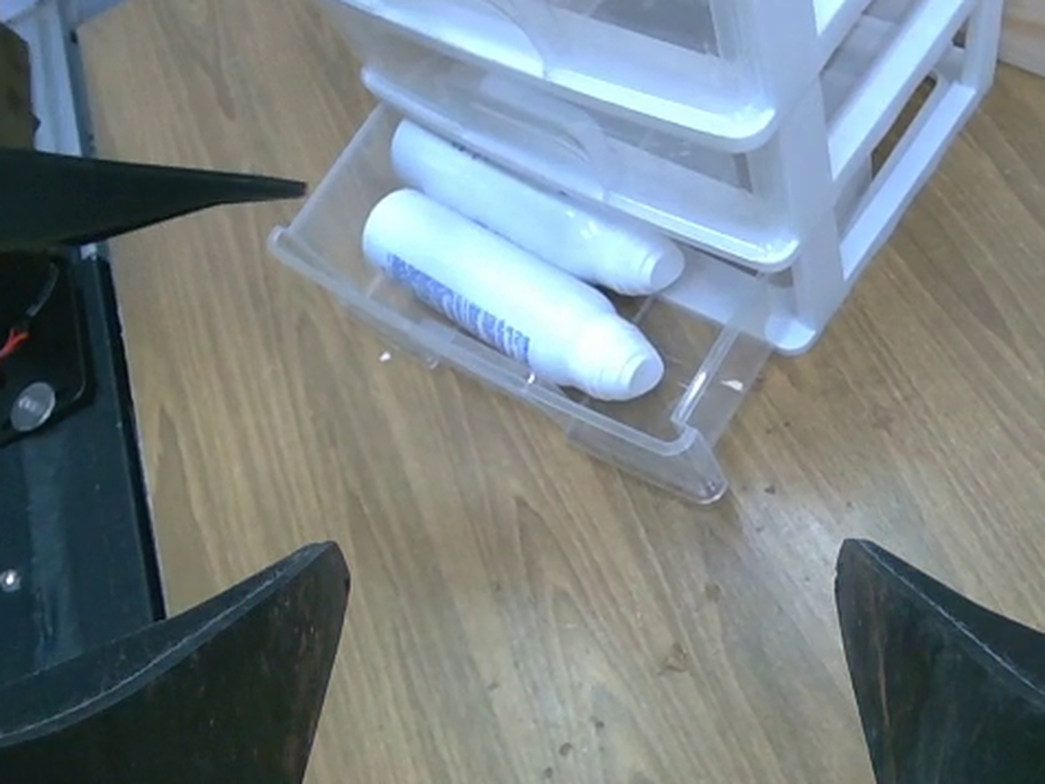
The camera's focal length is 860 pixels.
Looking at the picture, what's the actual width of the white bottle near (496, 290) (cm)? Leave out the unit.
4.1
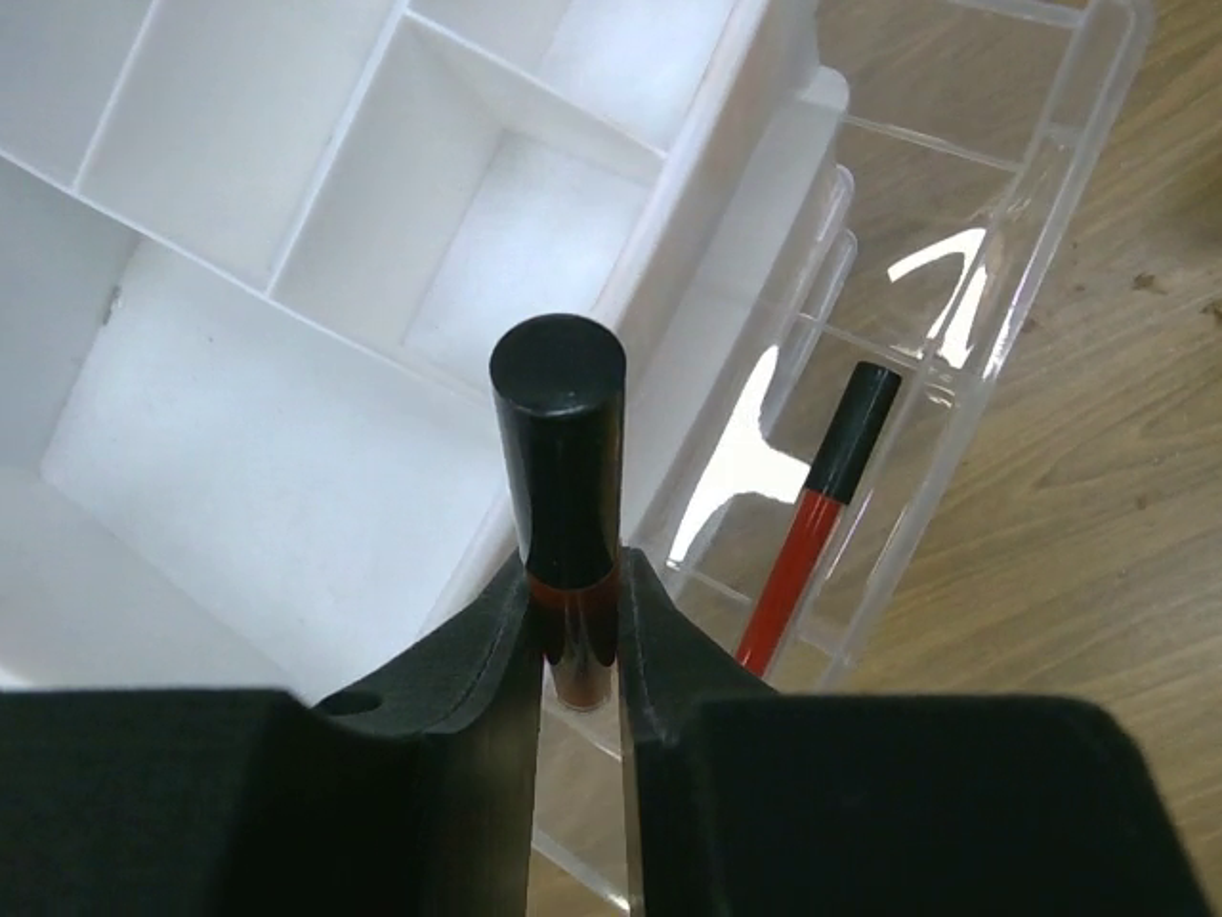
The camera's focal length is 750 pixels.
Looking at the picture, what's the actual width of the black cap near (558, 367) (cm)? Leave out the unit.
1.4
